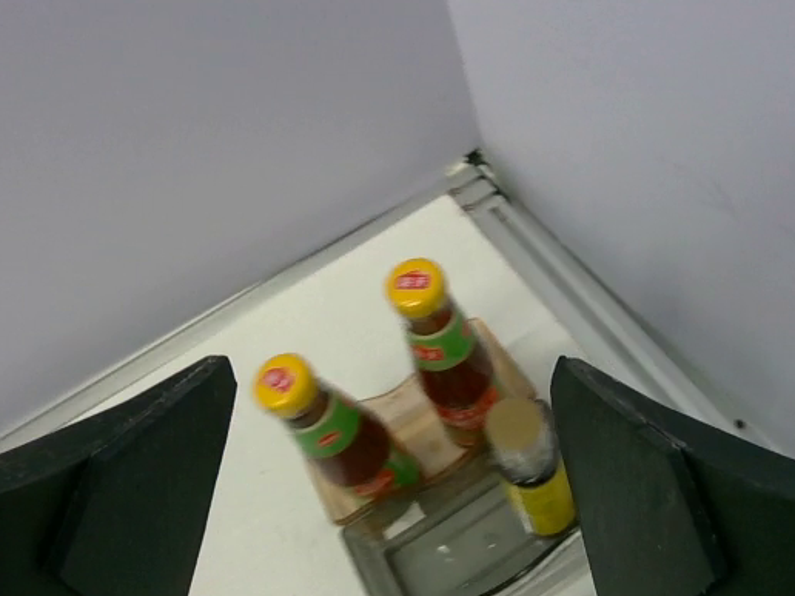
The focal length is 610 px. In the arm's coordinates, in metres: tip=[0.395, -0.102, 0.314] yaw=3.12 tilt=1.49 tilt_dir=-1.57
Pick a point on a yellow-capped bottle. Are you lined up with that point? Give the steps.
Yellow-capped bottle: at (338, 433)
Going straight down, the gripper lands at: (539, 590)
Error right in the image: about -0.086 m
Error up in the image: about 0.063 m
Image right, in the arm's axes = (cos(yaw), sin(yaw)) = (cos(3.12), sin(3.12)) = (-1.000, 0.022)
Image up, in the arm's axes = (-sin(yaw), cos(yaw)) = (-0.022, -1.000)
Move = error right * image right + error up * image up = -0.086 * (-1.000, 0.022) + 0.063 * (-0.022, -1.000) = (0.085, -0.065) m
Goal = tip + move = (0.395, -0.102) + (0.085, -0.065) = (0.480, -0.167) m
Distance to move = sqrt(0.085^2 + (-0.065)^2) = 0.107 m
Lined up (within 0.02 m)? 0.107 >= 0.02, so no
